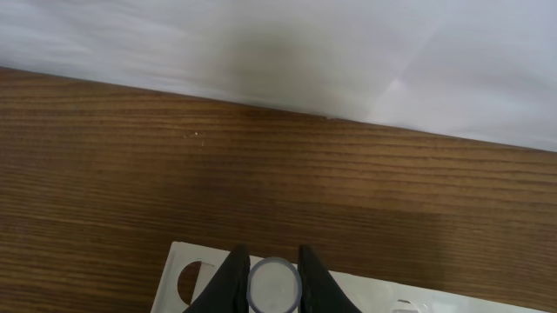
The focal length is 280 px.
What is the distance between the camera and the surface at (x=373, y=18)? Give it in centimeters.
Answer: Depth: 17.3 centimeters.
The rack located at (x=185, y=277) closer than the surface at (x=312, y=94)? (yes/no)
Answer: Yes
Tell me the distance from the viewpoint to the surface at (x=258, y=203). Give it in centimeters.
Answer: Roughly 22.4 centimeters from the viewpoint.
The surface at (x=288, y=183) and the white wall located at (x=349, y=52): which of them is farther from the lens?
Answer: The surface at (x=288, y=183) is more distant.
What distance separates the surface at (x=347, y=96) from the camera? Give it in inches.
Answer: 9.2 inches from the camera.
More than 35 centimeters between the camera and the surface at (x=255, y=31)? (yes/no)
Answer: No
